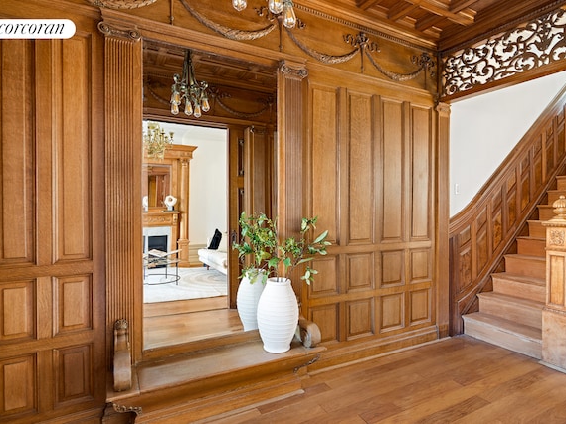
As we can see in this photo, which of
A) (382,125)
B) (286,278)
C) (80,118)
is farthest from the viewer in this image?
(382,125)

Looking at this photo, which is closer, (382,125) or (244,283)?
(244,283)

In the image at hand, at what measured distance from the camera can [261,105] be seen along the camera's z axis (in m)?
2.60

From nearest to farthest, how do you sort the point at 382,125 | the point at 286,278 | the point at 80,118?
1. the point at 80,118
2. the point at 286,278
3. the point at 382,125

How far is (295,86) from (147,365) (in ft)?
7.24

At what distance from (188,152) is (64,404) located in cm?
171

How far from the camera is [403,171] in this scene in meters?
3.11

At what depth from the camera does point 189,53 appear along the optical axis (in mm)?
2263

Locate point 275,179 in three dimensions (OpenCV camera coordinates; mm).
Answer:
(-61, -256, 2579)

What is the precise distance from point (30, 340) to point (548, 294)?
3772 millimetres

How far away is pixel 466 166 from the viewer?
3705 mm

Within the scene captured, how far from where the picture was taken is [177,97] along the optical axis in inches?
92.7

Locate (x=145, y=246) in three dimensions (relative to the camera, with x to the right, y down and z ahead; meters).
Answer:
(-0.90, 0.23, 2.18)

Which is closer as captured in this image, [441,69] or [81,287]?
[81,287]

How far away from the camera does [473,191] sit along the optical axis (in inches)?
149

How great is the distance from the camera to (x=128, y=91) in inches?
80.0

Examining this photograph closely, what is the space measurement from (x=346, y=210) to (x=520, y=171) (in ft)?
9.25

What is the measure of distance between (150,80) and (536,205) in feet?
15.2

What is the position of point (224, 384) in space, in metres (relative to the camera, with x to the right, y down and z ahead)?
(-0.37, 1.09, 2.08)

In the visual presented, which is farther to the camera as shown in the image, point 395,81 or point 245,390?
point 395,81

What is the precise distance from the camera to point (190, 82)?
237 cm

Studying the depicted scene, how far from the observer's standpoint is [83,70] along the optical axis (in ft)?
6.42

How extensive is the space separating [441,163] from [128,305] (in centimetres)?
305
